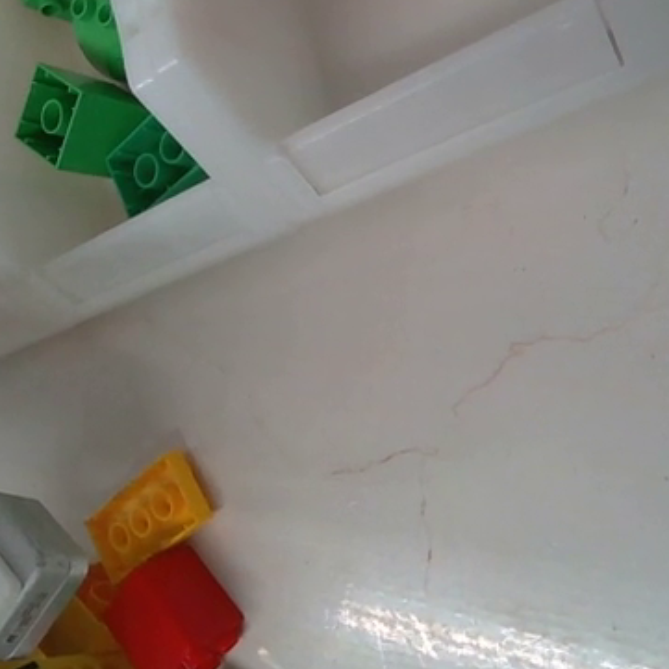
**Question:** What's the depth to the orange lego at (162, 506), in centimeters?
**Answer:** 30.0 centimeters

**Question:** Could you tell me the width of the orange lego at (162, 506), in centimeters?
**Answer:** 3.2 centimeters

